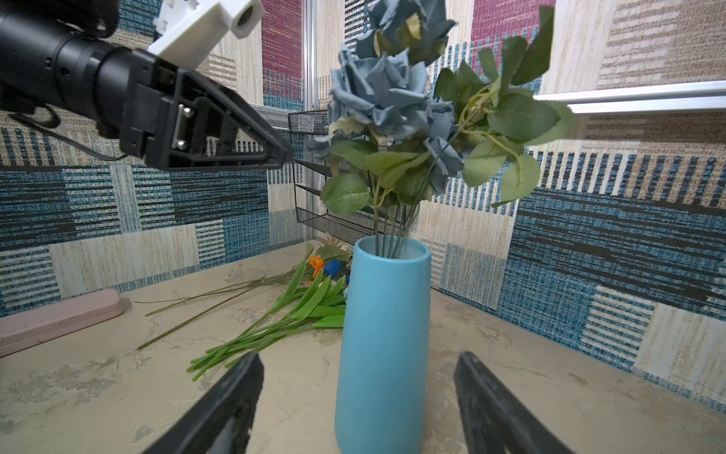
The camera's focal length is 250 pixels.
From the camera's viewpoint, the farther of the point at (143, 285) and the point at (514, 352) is the point at (143, 285).
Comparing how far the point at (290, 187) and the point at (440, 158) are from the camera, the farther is the point at (290, 187).
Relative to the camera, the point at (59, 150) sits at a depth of 19.4 in.
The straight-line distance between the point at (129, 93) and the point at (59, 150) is 21.5 in.
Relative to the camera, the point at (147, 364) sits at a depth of 14.7 in.
